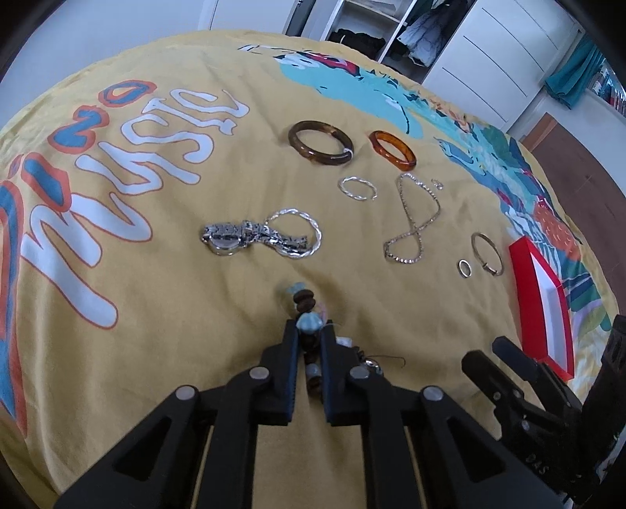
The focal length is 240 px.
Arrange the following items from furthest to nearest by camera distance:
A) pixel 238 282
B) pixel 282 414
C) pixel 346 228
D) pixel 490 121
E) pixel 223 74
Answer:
pixel 490 121, pixel 223 74, pixel 346 228, pixel 238 282, pixel 282 414

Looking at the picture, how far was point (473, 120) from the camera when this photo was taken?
828 mm

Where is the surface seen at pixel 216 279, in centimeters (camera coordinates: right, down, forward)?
(-5.2, 0.9, 12.7)

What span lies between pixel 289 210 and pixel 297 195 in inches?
0.80

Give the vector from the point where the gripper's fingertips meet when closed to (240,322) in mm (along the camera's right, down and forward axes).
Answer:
(-36, -4, -12)

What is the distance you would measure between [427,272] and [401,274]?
34 millimetres

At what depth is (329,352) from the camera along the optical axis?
0.093 meters

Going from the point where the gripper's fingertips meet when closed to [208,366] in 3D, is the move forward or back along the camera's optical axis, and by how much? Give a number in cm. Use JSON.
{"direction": "back", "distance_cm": 3.0}

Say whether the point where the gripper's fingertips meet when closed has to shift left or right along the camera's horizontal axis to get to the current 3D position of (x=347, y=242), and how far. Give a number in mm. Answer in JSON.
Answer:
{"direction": "right", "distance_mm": 29}

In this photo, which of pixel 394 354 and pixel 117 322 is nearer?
pixel 117 322

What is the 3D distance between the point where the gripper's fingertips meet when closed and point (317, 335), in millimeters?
20

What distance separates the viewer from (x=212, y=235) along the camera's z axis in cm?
13.9

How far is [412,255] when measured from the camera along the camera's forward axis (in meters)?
0.201

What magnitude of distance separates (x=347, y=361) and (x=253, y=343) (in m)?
0.051

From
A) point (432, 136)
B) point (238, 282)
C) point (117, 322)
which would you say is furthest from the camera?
point (432, 136)

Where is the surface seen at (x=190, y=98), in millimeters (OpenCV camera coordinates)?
(-141, -195, 207)

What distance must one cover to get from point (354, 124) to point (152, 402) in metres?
0.358

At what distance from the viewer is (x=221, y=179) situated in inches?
6.49

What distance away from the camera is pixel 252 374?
76 mm

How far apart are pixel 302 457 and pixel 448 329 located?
0.148 metres

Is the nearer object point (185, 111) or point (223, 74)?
point (185, 111)

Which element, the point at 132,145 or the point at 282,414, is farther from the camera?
the point at 132,145

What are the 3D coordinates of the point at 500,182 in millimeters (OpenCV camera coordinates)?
(522, -222, 475)

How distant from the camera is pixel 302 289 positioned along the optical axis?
0.127m

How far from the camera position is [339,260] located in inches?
6.61

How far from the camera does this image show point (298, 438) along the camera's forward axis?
0.096 m

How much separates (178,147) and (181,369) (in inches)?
6.79
